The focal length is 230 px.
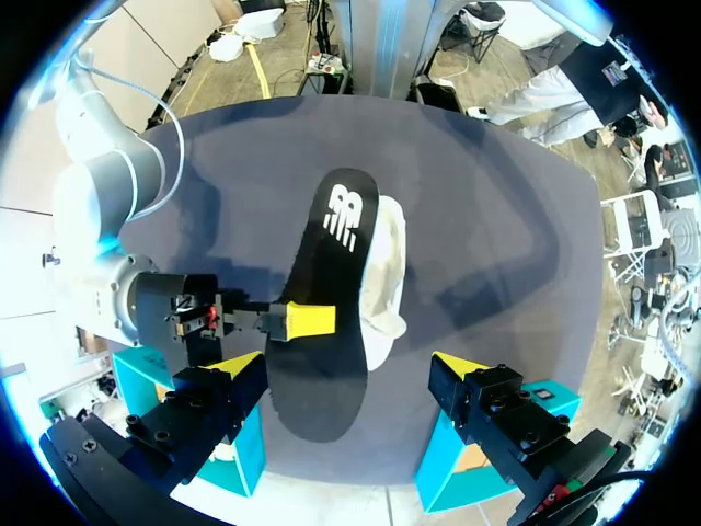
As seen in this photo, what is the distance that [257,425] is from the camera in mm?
410

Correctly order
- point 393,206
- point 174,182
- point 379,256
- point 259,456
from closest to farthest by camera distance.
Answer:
point 393,206, point 379,256, point 259,456, point 174,182

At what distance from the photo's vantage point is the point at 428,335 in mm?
418

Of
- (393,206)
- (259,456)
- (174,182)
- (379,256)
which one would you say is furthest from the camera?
(174,182)

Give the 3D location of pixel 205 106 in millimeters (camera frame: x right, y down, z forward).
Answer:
(-1113, -1254, 1211)

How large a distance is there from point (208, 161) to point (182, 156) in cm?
10.5

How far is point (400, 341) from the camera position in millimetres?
419

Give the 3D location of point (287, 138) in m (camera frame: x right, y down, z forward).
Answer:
(-0.130, -0.275, 0.426)

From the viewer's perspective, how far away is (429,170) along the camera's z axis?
0.417m

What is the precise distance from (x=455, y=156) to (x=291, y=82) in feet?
4.755

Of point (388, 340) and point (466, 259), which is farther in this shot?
point (466, 259)

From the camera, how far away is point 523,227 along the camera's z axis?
1.349 ft

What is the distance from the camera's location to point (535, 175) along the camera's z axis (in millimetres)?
407

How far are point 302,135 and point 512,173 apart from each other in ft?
1.583

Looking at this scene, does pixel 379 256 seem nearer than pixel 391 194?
Yes

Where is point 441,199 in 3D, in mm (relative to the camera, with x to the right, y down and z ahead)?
(184, -134, 417)

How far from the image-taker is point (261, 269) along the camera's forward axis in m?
0.427

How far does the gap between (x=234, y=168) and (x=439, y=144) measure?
0.445 metres

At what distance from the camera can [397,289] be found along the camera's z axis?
328mm

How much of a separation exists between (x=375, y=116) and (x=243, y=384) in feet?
1.690

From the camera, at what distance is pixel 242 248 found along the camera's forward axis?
428 millimetres

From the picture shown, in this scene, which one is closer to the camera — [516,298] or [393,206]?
[393,206]

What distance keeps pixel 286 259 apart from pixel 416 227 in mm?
252
